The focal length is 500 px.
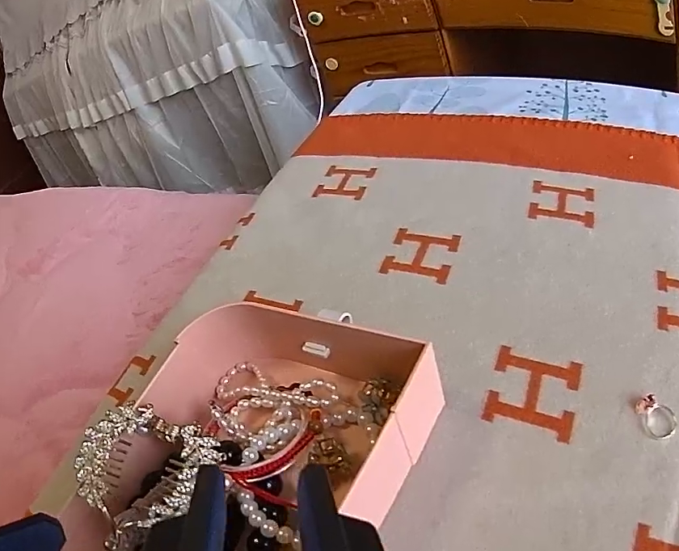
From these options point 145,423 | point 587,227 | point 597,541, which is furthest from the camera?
point 587,227

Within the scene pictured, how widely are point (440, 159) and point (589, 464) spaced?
0.265 m

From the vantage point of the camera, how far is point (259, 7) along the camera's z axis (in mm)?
1111

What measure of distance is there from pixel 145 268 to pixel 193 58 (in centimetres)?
77.7

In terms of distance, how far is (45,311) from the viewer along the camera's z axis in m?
0.674

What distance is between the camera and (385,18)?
3.212ft

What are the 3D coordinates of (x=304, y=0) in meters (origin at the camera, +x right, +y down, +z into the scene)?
(-0.055, -0.641, 1.019)

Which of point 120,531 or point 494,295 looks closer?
point 120,531

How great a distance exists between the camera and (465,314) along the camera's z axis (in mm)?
270

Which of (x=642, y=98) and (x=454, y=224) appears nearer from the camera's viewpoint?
(x=454, y=224)

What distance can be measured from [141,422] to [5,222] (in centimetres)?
113.7

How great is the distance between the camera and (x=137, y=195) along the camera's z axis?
2.742 ft

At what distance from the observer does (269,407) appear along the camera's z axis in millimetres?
248

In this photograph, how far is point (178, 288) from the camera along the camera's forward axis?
23.37 inches

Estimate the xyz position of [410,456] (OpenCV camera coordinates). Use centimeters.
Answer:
(3.3, 7.8, 20.7)

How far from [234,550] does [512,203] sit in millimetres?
273

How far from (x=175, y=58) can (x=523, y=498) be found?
132.5 cm

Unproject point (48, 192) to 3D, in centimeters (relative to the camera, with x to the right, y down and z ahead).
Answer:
(-69.8, -22.7, 105.0)

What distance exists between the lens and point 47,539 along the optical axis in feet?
0.436

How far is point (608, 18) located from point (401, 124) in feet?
2.105

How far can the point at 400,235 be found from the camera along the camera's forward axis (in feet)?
1.098

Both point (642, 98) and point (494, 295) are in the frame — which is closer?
point (494, 295)

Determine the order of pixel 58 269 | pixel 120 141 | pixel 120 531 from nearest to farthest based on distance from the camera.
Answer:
1. pixel 120 531
2. pixel 58 269
3. pixel 120 141
